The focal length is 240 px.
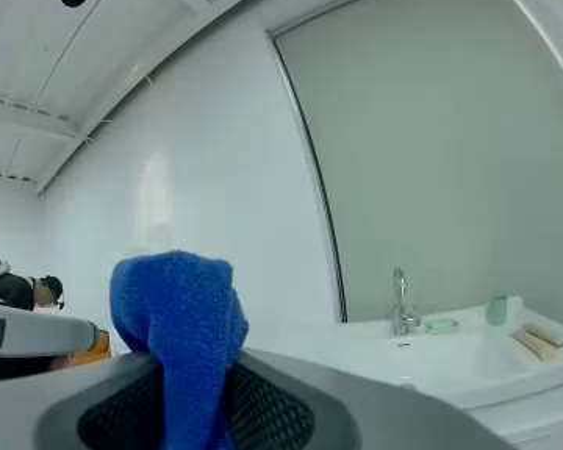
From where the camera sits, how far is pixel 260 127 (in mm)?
1284

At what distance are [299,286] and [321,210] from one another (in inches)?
14.91

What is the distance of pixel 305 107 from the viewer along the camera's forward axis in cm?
137.5

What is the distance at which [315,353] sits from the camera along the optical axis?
2.836 ft

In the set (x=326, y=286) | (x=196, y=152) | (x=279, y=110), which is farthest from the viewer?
(x=196, y=152)

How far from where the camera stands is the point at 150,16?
1.308 m

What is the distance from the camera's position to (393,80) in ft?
3.977

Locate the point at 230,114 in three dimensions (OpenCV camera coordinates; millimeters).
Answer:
(-282, -684, 1368)

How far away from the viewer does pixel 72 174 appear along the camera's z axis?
7.425ft

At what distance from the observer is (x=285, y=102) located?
48.81 inches

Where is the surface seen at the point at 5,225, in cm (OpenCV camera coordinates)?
(-408.9, -3.1, 198.9)

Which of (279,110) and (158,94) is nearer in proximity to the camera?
(279,110)

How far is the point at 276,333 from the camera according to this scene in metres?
1.130

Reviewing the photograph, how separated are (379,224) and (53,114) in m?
3.189

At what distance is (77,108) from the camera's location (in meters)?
1.777

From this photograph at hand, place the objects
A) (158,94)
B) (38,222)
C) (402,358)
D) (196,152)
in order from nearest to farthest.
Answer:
(402,358) < (196,152) < (158,94) < (38,222)

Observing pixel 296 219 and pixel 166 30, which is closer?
pixel 296 219

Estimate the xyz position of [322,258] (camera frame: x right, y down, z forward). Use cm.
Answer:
(18.8, 14.9, 109.5)

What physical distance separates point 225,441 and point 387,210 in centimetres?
122.6

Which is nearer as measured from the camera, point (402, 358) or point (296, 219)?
point (402, 358)

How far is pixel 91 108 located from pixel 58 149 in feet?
3.427

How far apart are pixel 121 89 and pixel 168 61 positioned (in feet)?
1.735

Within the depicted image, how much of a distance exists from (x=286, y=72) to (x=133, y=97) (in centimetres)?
151.4
